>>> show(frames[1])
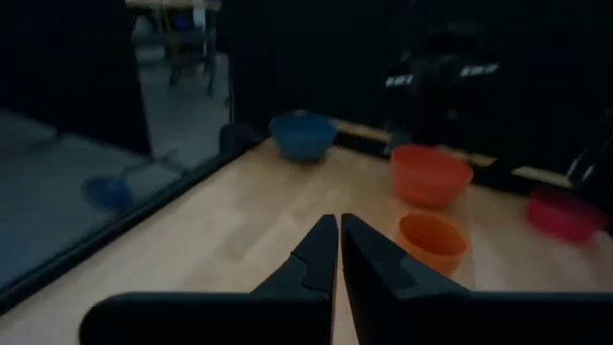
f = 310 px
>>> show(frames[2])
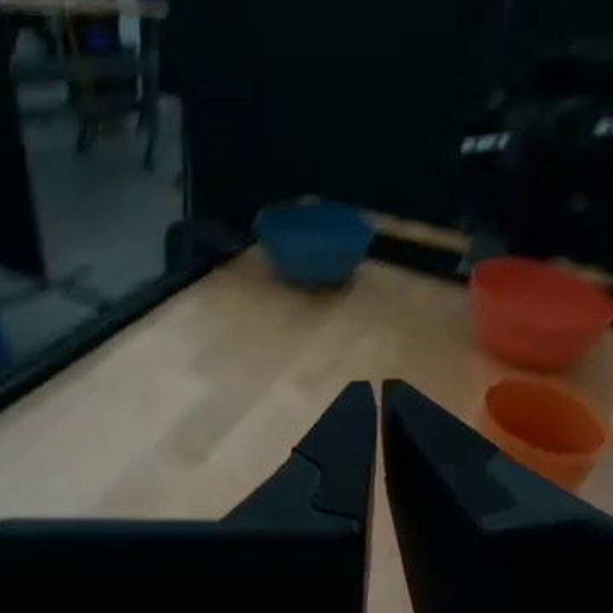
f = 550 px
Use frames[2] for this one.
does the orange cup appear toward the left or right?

right

